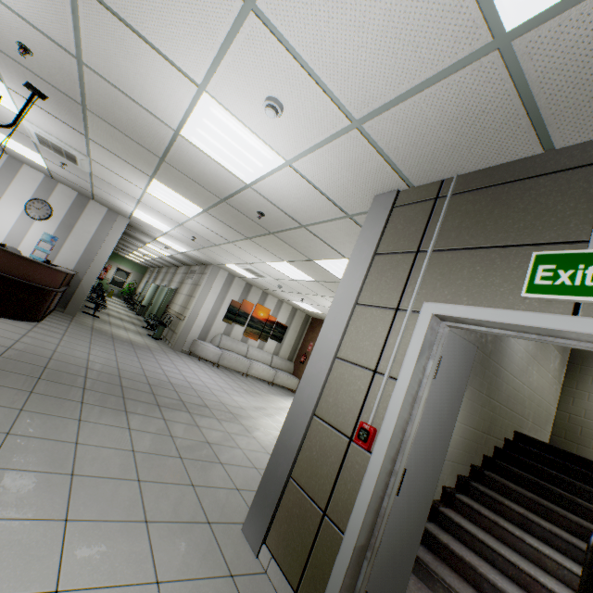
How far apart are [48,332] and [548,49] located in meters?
7.83

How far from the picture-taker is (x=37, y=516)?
1.81 m

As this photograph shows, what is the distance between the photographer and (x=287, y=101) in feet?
7.70

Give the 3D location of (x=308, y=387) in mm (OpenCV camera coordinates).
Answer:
(101, 796, 2586)

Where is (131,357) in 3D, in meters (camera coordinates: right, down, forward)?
(-3.74, 1.37, 6.70)

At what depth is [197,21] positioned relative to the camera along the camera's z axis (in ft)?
6.60

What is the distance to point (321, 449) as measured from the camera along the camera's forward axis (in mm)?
2238

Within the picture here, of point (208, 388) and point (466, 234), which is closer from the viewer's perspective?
point (466, 234)

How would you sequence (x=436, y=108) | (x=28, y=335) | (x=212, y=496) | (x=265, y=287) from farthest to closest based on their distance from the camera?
(x=265, y=287) → (x=28, y=335) → (x=212, y=496) → (x=436, y=108)

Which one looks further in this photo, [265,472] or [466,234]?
[265,472]

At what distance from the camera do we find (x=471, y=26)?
1454 millimetres

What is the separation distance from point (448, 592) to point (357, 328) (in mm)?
2526

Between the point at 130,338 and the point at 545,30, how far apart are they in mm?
10022

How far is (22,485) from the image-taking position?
199 cm

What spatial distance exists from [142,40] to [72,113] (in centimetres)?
250

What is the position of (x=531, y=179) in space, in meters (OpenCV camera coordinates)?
(1.50, -0.75, 1.89)

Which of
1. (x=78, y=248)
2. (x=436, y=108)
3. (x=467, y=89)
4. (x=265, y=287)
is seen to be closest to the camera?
(x=467, y=89)

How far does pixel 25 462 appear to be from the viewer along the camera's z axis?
2199 mm

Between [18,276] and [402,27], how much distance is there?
706cm

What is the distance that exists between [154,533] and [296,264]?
5165mm

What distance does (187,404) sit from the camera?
5.09 metres

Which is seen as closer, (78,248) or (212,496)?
(212,496)

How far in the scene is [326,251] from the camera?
5074mm
